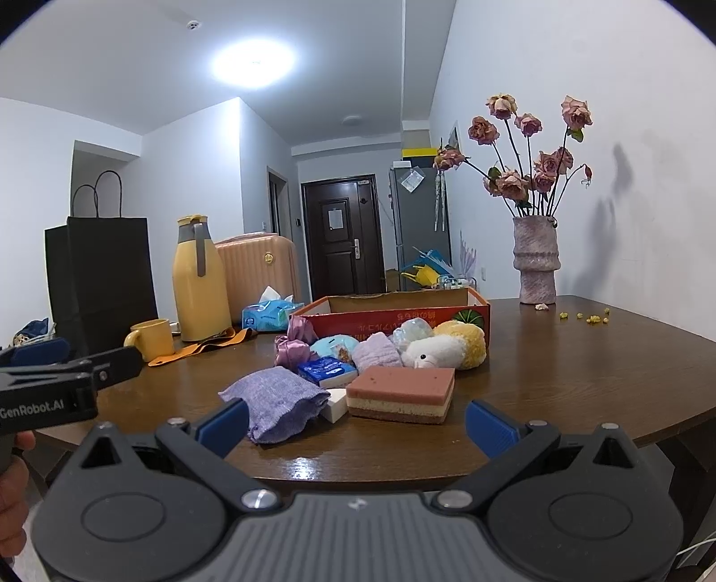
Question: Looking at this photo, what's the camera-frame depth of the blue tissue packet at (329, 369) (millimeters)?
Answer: roughly 400 mm

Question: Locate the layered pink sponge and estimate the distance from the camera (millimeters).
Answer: (402, 392), 300 mm

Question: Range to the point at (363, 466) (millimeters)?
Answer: roughly 242 mm

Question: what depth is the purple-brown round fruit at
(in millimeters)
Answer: not in the image

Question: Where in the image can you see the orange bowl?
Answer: no orange bowl visible

